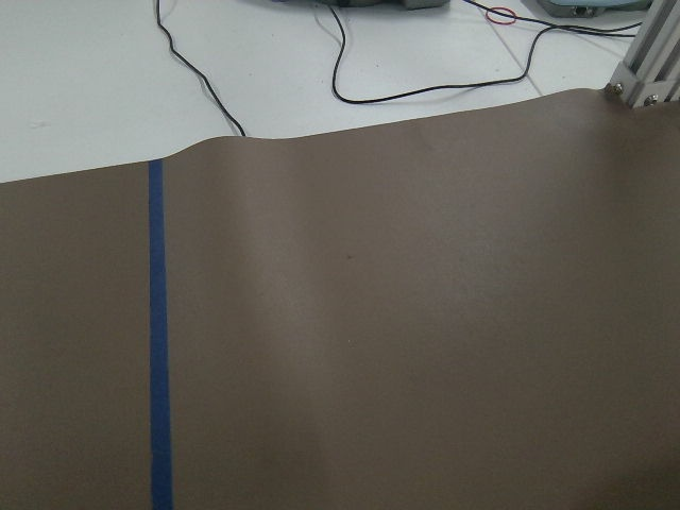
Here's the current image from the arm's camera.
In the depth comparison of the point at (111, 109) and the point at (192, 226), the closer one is the point at (192, 226).
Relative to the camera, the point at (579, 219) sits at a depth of 0.332m.
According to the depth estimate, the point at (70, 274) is 0.308m from the camera.
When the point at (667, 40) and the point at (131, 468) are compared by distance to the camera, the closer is the point at (131, 468).
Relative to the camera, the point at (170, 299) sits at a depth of 0.298m.
